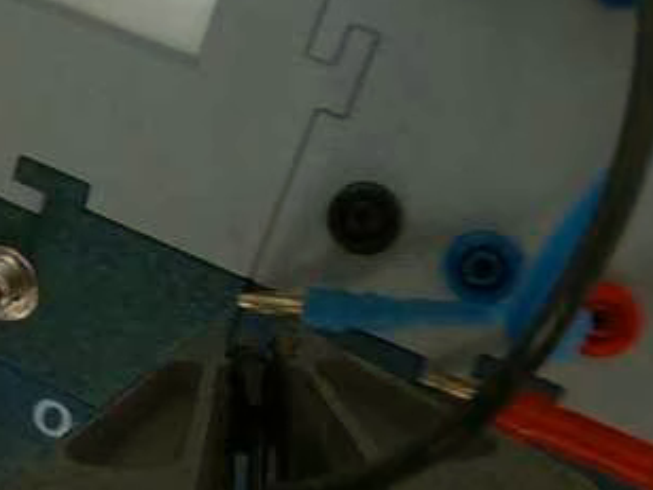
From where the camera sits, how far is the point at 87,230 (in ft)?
0.600

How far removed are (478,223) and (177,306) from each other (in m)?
0.062

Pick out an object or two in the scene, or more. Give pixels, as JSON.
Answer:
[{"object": "black wire", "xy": [643, 56]}]

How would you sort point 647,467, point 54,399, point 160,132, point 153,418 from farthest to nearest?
point 54,399, point 160,132, point 647,467, point 153,418

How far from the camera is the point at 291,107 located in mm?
169

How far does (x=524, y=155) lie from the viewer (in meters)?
0.166

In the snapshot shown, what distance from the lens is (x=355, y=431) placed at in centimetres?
9.6

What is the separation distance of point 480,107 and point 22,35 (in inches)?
3.51

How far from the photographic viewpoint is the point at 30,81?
6.88 inches

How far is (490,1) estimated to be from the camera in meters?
0.159

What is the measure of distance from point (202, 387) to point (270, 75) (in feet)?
0.250

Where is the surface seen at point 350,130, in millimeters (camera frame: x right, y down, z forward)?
(4, -21, 169)

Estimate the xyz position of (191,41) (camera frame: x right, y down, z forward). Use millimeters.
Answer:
(-26, -39, 168)

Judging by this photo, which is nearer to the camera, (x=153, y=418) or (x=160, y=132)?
(x=153, y=418)

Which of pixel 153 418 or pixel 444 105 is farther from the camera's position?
pixel 444 105

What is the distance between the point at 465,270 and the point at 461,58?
1.52 inches

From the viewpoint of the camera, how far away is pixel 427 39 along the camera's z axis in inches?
6.38

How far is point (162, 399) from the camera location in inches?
4.14
